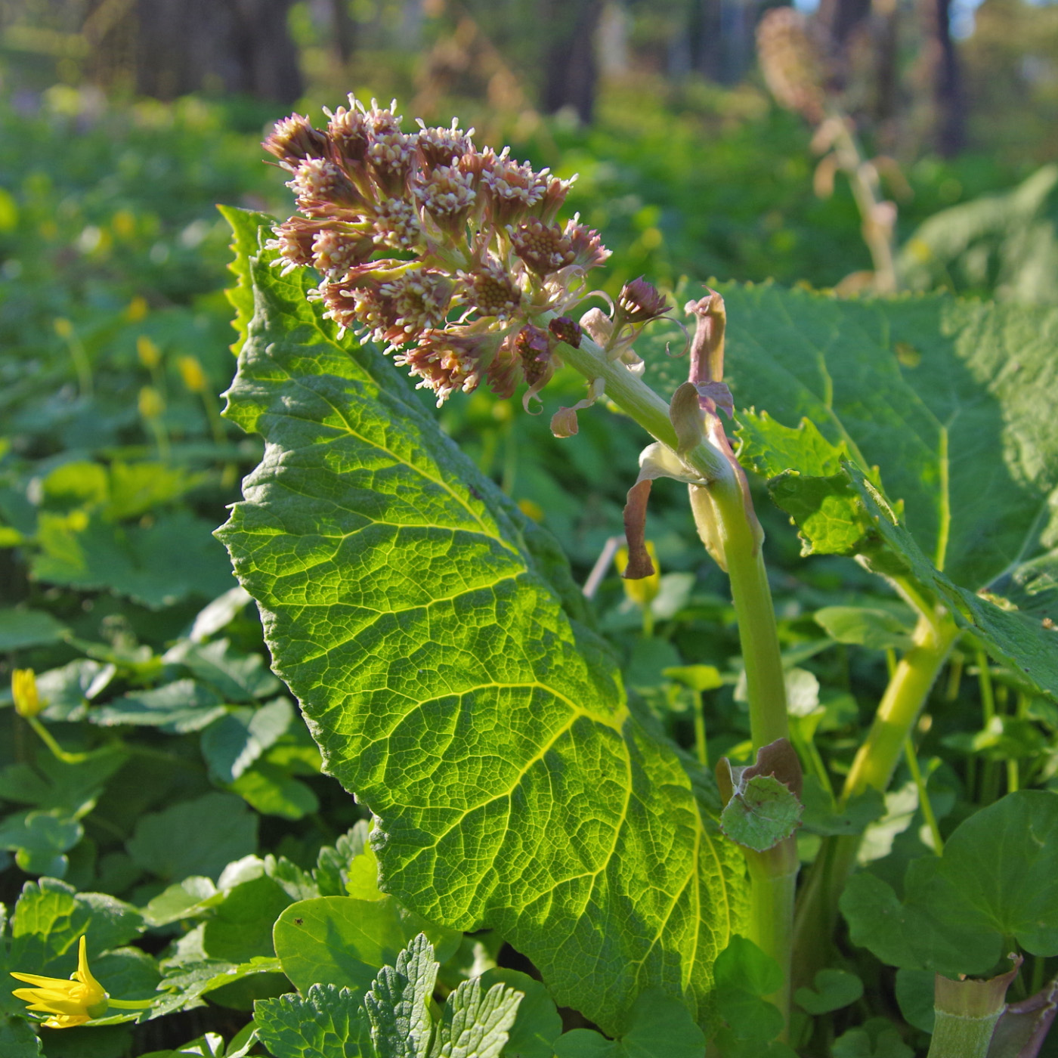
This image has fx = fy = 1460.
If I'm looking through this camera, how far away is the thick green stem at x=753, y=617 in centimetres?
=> 29.9
